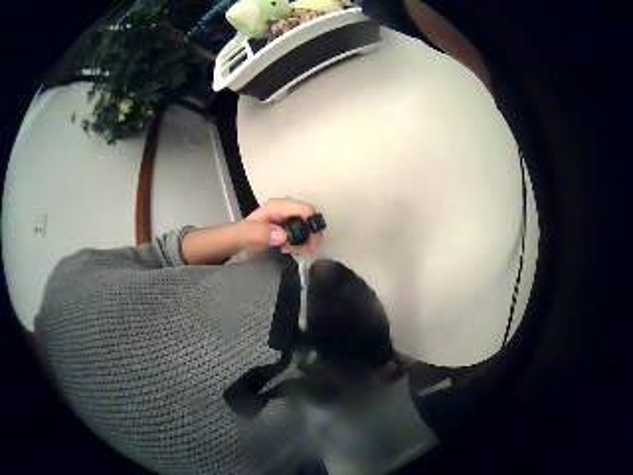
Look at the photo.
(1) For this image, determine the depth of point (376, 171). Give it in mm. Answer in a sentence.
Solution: The range from the camera to point (376, 171) is 168 millimeters.
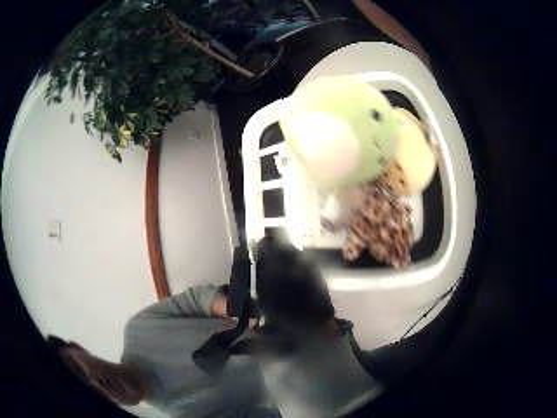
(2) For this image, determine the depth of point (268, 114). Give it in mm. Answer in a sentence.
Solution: The range from the camera to point (268, 114) is 241 millimeters.
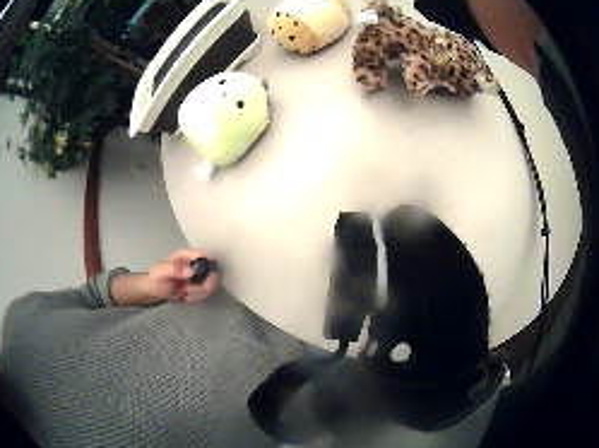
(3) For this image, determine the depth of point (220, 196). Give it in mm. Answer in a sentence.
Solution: The range from the camera to point (220, 196) is 292 millimeters.
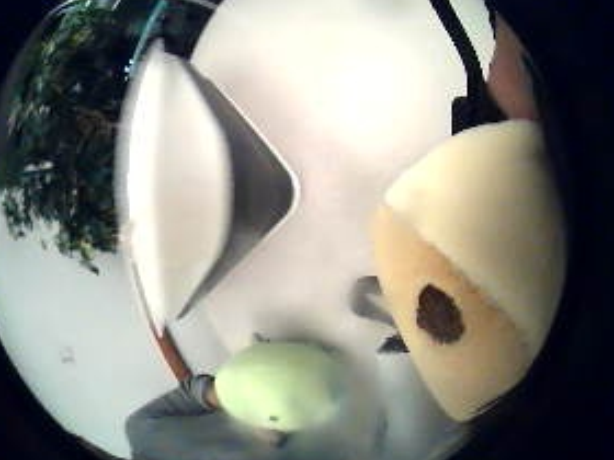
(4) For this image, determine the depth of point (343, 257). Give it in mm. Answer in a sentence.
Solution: The range from the camera to point (343, 257) is 135 millimeters.
